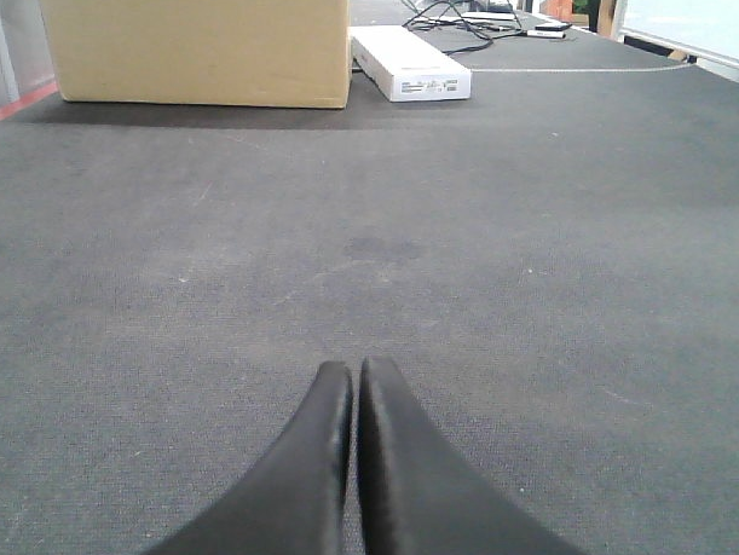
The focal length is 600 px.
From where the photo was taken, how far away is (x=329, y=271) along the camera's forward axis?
19.16 inches

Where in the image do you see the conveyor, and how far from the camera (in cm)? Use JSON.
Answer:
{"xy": [471, 227], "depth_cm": 56.6}

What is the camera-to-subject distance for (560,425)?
13.46 inches

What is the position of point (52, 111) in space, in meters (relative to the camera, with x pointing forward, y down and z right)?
(0.899, -0.253, -0.482)

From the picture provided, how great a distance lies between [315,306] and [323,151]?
14.57 inches

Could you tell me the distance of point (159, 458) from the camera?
313mm

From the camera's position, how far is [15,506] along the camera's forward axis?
287 millimetres

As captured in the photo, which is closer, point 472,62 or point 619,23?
point 472,62

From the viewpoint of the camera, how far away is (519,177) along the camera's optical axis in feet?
2.27

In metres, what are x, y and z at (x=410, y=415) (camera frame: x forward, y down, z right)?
(0.096, 0.022, 0.006)

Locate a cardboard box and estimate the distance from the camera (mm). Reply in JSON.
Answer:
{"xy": [196, 41], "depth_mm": 890}

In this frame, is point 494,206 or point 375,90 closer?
point 494,206

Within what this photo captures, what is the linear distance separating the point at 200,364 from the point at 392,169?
0.40 m

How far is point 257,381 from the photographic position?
1.205 feet

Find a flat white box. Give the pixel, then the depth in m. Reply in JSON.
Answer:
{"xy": [409, 65], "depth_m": 1.034}

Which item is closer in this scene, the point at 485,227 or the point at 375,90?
the point at 485,227

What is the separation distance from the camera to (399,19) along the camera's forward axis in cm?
194.6

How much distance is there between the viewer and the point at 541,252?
525 millimetres

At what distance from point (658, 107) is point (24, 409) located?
98.9 centimetres

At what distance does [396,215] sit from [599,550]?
37.1cm
